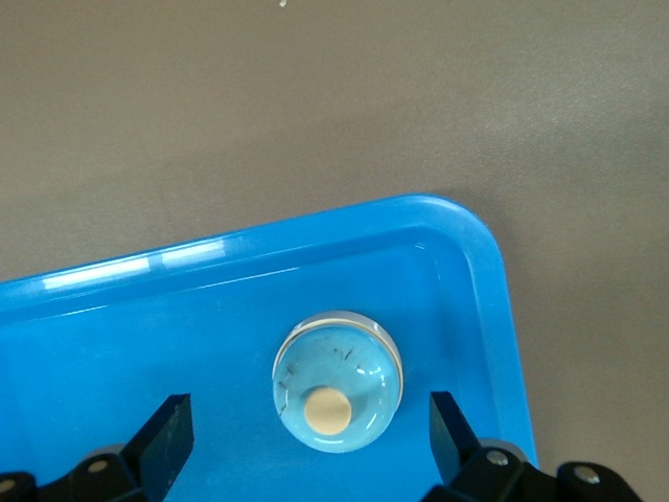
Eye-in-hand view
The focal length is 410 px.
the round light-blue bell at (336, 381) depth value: 0.169 meters
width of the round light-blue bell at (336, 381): 0.059 meters
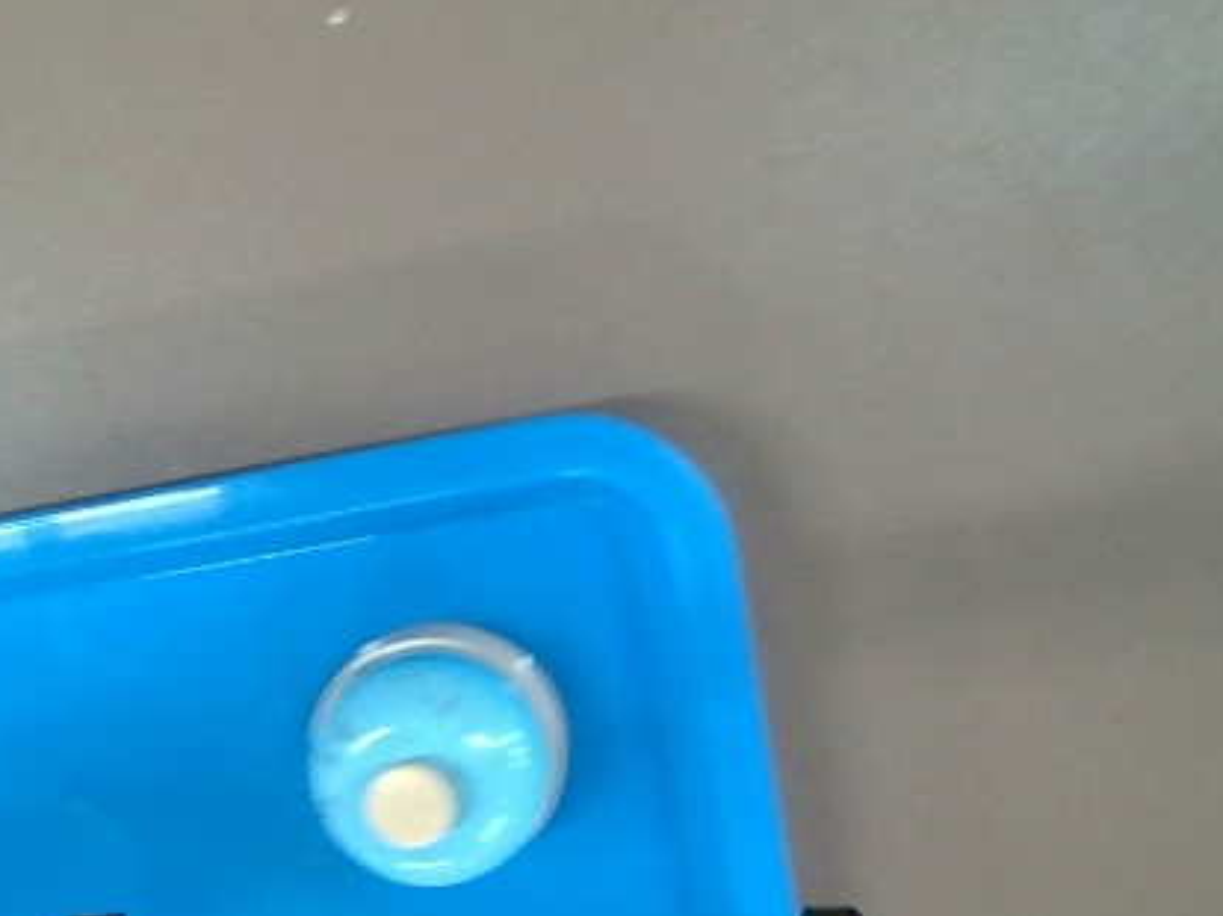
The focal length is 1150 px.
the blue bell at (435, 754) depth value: 0.263 meters
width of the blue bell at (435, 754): 0.064 meters
